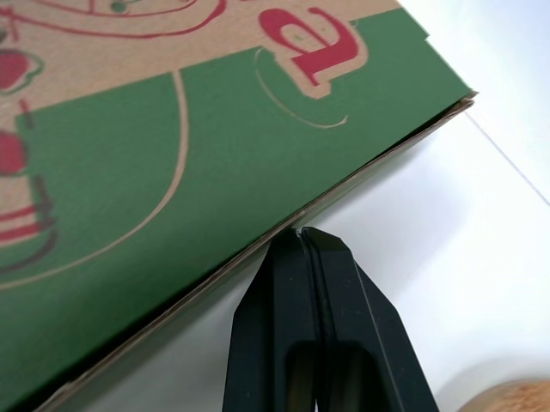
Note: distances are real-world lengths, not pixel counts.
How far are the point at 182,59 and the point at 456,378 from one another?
0.481ft

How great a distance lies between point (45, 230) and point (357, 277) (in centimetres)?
6.1

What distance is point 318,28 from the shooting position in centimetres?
11.1

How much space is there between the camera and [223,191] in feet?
0.244

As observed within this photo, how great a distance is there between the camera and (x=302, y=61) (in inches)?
3.93

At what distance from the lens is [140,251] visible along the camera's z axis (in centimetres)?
6.6

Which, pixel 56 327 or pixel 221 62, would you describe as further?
pixel 221 62

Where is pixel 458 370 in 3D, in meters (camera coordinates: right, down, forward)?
(0.071, 0.064, 0.130)

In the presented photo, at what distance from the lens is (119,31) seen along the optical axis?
0.272 feet

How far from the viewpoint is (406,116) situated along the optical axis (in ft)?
0.345

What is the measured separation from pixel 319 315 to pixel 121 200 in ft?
0.148

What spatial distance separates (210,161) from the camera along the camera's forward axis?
7.6 cm

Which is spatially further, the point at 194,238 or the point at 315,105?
the point at 315,105

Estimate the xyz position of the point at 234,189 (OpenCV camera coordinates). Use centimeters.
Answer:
(-1.0, -0.4, 7.5)

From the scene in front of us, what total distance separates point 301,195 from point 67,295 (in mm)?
52

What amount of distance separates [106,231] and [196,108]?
35mm

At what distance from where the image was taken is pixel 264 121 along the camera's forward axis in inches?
3.36

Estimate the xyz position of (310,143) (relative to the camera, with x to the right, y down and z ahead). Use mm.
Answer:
(9, -16, 87)

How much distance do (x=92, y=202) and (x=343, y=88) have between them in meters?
0.074

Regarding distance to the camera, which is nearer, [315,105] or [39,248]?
[39,248]

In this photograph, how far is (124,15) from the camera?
0.086 meters
